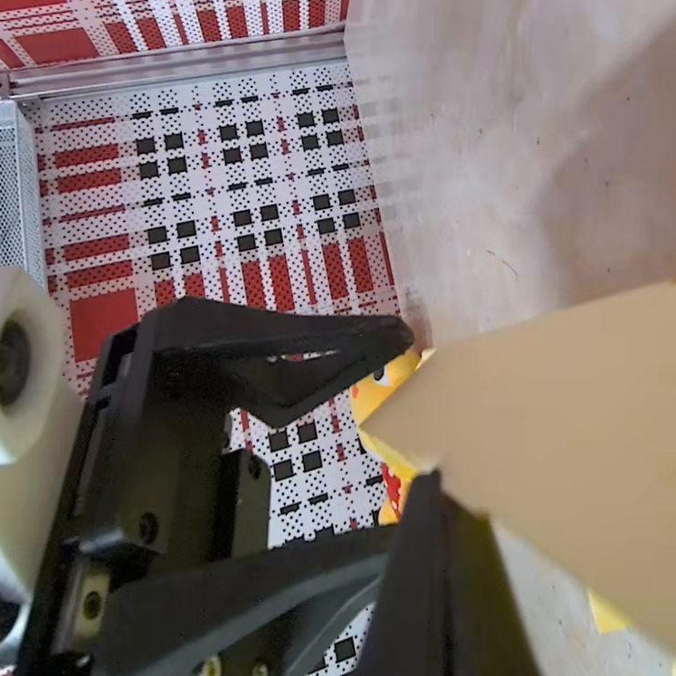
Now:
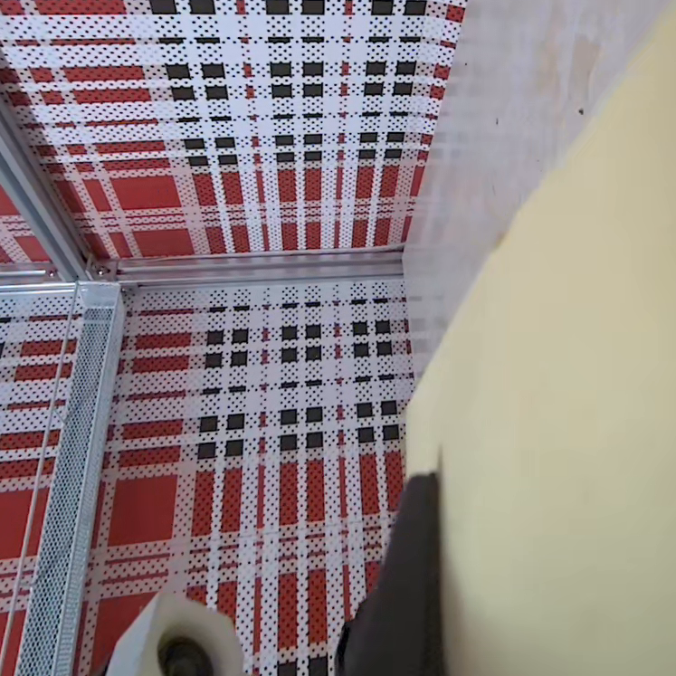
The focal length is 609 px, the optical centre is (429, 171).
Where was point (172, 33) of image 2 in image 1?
out of view
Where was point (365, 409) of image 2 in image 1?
[322, 201]
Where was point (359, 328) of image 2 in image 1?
[305, 119]
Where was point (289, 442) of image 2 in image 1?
[247, 242]
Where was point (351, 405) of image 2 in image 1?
[307, 199]
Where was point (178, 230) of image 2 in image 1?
[71, 30]
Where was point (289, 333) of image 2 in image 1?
[228, 133]
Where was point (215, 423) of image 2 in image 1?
[164, 233]
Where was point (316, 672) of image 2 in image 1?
[304, 437]
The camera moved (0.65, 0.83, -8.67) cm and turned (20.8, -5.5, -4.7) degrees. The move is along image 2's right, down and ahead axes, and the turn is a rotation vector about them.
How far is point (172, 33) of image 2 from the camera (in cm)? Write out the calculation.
In image 1: out of view, so can't triangulate
Depth by eye: about 59.4 cm
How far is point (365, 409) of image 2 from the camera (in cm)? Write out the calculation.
In image 1: (322, 201)
Lens distortion: small, but non-square pixels can throw off triangulation
Depth by eye: about 85.6 cm
